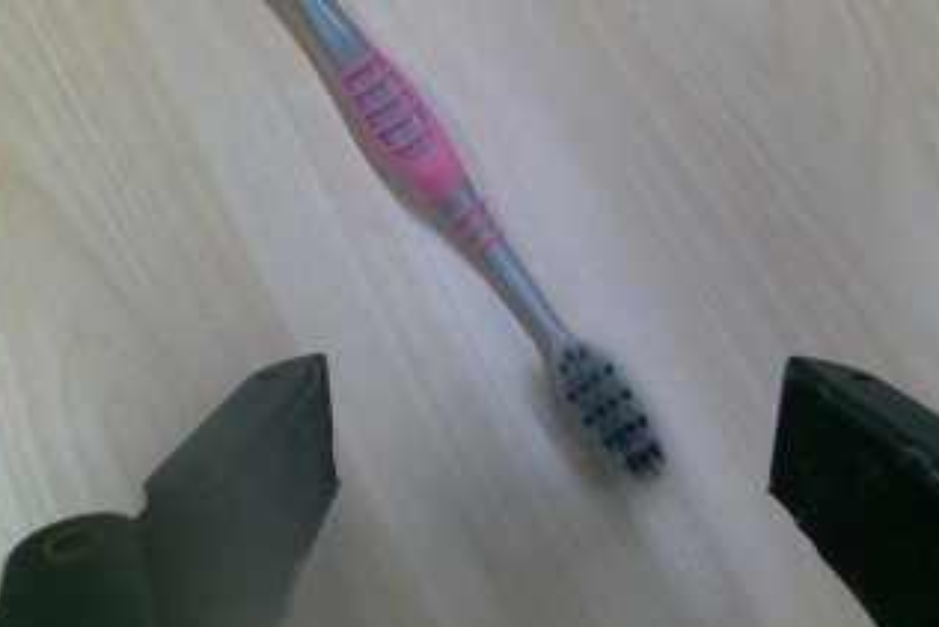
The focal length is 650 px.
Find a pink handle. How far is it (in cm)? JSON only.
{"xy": [396, 117], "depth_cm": 13.8}
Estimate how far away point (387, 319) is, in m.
0.132
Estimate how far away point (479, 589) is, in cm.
12.6
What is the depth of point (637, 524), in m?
0.131
